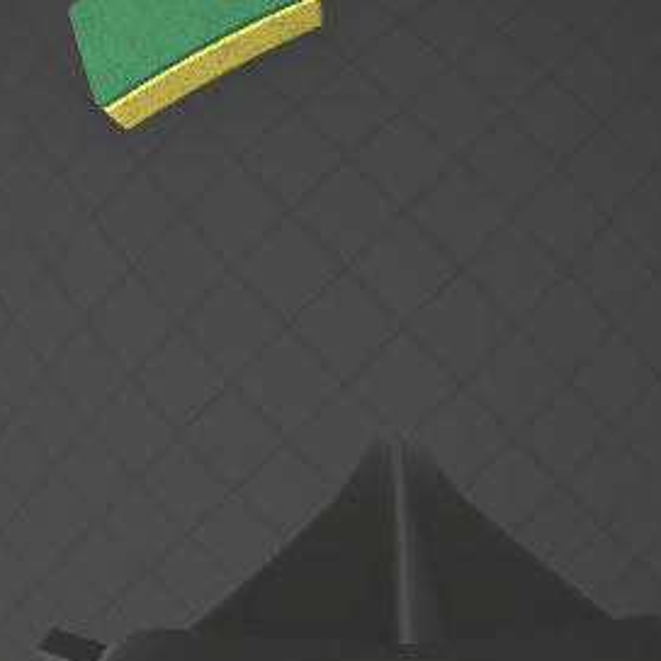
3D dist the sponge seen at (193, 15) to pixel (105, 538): 258 millimetres
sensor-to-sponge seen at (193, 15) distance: 182 millimetres
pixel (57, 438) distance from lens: 222 millimetres
